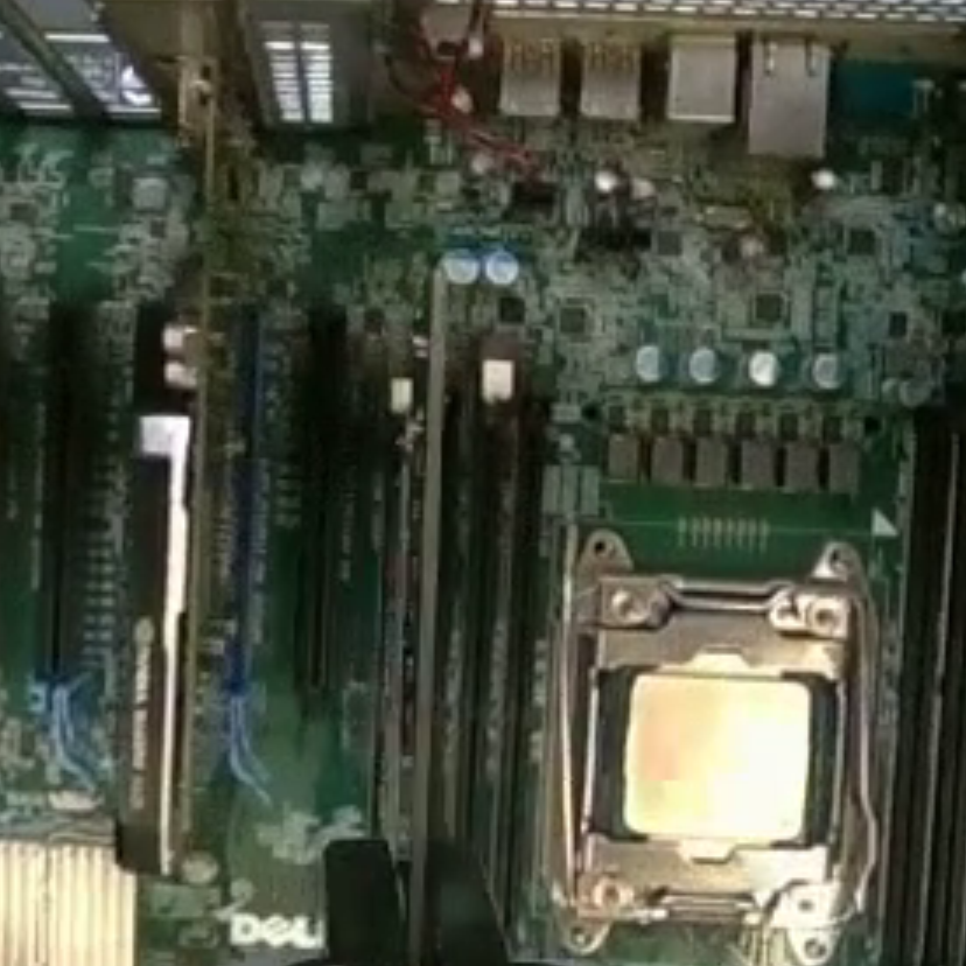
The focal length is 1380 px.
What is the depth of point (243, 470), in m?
0.33
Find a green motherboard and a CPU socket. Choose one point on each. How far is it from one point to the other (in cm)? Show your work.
Green motherboard: pixel (715, 337), depth ≈ 32.5 cm
CPU socket: pixel (701, 726), depth ≈ 32.3 cm
Gap in the image plane ≈ 9.2 cm
Depth gap = 32.5 − 32.3 = 0.2 cm
Straight-line distance = √(gap in the image plane² + depth gap²) = √(9.2² + 0.2²) = 9.2 cm
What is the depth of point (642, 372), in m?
0.32
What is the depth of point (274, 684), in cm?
33.3
